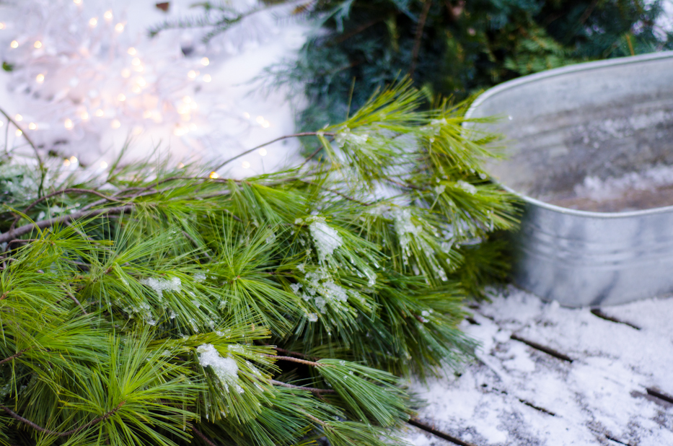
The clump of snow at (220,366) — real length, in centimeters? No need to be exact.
About 6 cm.
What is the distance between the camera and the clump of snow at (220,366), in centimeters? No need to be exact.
About 52 cm from the camera.
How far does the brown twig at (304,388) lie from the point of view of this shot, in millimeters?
That's 620 mm.
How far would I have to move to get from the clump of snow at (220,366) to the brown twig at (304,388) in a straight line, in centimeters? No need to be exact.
The distance is about 13 cm.
